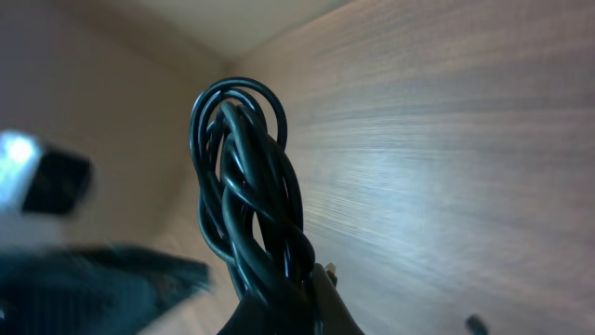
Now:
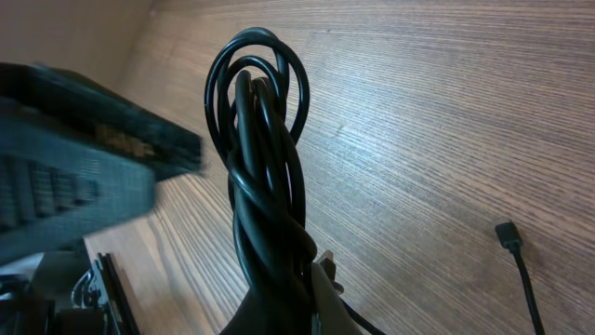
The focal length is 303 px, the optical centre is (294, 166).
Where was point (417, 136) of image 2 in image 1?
[417, 229]
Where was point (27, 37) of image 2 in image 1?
[105, 175]
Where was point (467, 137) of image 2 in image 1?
[454, 228]
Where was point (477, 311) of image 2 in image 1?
out of view
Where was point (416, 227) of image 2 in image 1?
[430, 311]
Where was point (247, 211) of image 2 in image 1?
on the gripper
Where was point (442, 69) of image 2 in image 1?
[425, 174]
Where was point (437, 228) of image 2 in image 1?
[446, 310]
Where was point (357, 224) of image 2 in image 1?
[382, 313]
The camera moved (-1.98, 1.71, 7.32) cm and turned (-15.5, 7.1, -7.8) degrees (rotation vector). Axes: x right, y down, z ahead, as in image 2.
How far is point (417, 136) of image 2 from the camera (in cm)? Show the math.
Same point in image 1: (417, 229)
Lens distortion: small
Without the rotation = (417, 229) rotated by (15.5, -7.1, 7.8) degrees = (369, 158)
Parallax in x = 369 - 417 = -48 px
Pixels from centre = 369 - 294 = 75 px
Depth = (focal length * move right - pixels from centre * move ahead) / parallax = (303 * (-1.98) - 75 * 7.32) / (-48) = (-599.94 - 549) / (-48) = -1148.94 / (-48) = 23.9 cm
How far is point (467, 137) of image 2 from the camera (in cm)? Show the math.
Same point in image 1: (454, 228)
Lens distortion: small
Without the rotation = (454, 228) rotated by (15.5, -7.1, 7.8) degrees = (402, 161)
Parallax in x = 402 - 467 = -65 px
Pixels from centre = 402 - 294 = 108 px
Depth = (focal length * move right - pixels from centre * move ahead) / parallax = (303 * (-1.98) - 108 * 7.32) / (-65) = (-599.94 - 790.56) / (-65) = -1390.5 / (-65) = 21.4 cm
